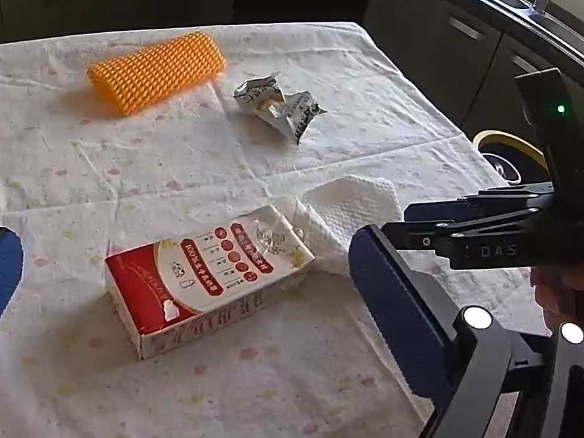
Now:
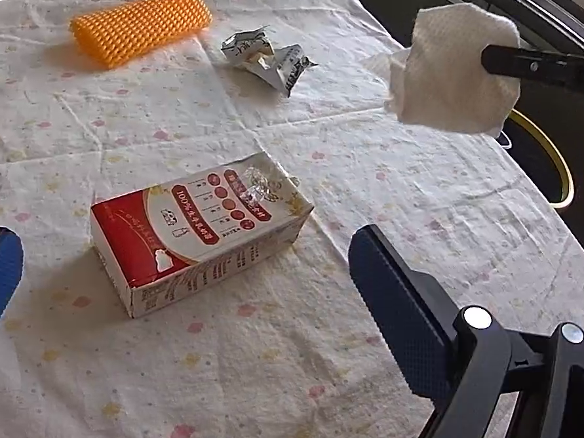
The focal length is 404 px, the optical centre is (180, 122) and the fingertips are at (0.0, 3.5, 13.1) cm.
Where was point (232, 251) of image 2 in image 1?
[235, 300]
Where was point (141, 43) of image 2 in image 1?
[156, 91]
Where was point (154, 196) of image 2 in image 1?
[164, 249]
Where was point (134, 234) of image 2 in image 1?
[144, 285]
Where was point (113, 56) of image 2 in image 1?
[129, 104]
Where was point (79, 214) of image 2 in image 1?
[94, 260]
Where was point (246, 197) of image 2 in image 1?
[250, 250]
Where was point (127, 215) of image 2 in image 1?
[138, 267]
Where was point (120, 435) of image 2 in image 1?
out of view
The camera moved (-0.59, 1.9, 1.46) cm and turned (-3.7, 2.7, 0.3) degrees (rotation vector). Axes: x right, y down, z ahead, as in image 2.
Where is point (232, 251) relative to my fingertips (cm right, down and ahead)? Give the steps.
In image 1: (235, 300)
Lens distortion: too large to triangulate
Depth ≈ 19.3 cm
Right of the camera ≈ 2.6 cm
Down from the camera ≈ 6.4 cm
Offset = (right, down, depth) - fingertips = (2.6, 6.4, 19.3) - (0.0, 3.5, 13.1) = (2.6, 2.9, 6.2) cm
Would the fingertips close on that exact spot? no
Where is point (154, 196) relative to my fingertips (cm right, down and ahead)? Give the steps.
In image 1: (164, 249)
Lens distortion: too large to triangulate
Depth ≈ 21.0 cm
Right of the camera = (x - centre x) × depth / focal length = (154 - 180) × 21.0 / 404 = -1.4 cm
Down from the camera = (y - centre y) × depth / focal length = (196 - 122) × 21.0 / 404 = 3.8 cm
Offset = (right, down, depth) - fingertips = (-1.4, 3.8, 21.0) - (0.0, 3.5, 13.1) = (-1.4, 0.3, 7.9) cm
Would the fingertips close on that exact spot? no
